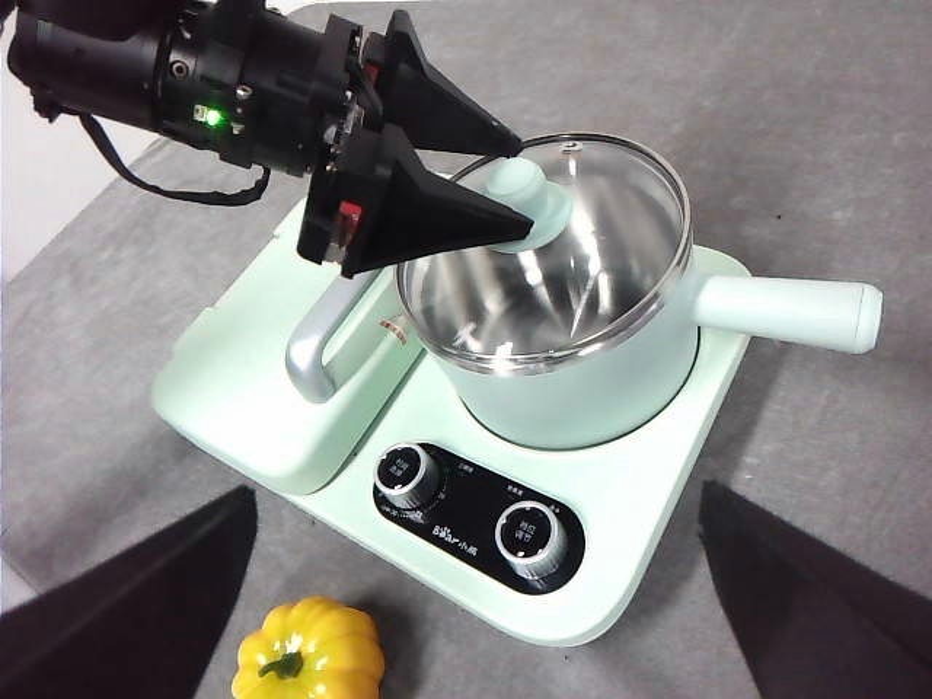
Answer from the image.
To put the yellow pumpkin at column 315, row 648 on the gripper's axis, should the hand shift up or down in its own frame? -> Down.
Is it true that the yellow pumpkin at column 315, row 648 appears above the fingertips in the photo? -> No.
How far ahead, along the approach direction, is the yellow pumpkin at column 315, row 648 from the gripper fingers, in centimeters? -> Approximately 16.5 cm.
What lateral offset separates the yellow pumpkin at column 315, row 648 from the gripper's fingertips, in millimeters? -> Left 87 mm.
